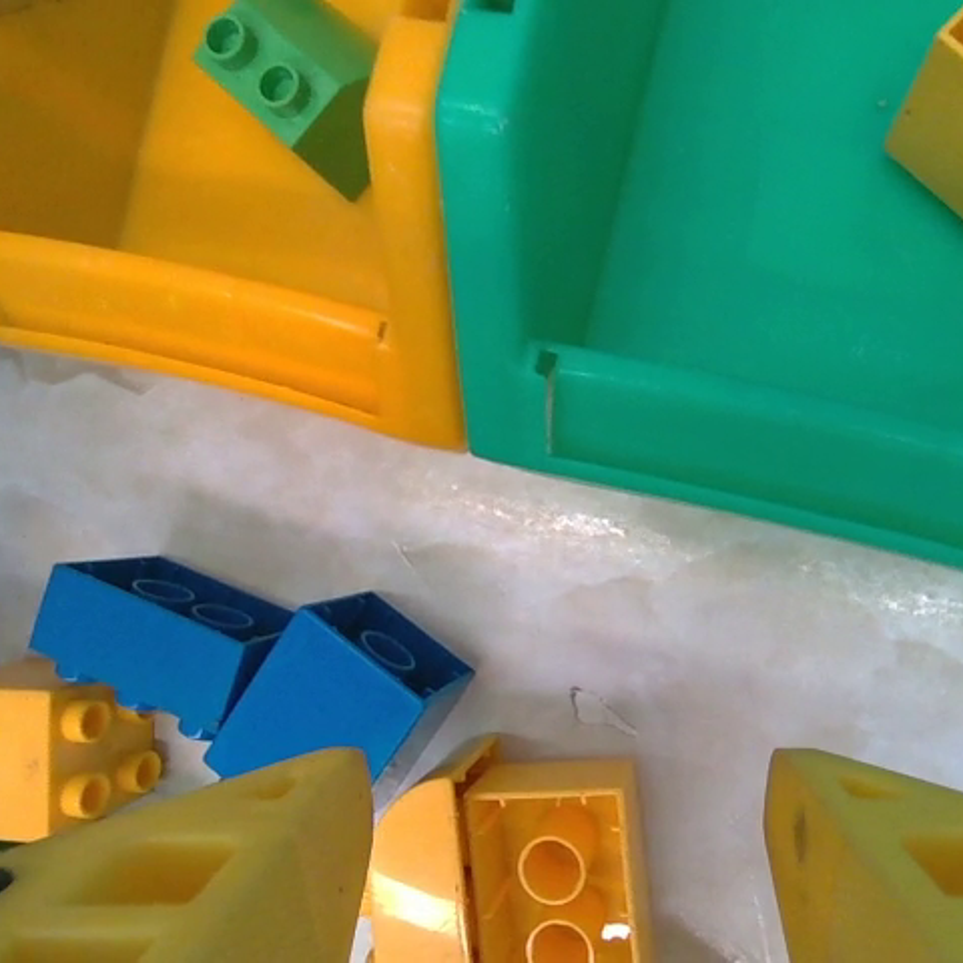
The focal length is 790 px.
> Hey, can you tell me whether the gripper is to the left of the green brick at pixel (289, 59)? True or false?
false
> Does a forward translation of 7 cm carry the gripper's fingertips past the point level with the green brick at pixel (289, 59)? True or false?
false
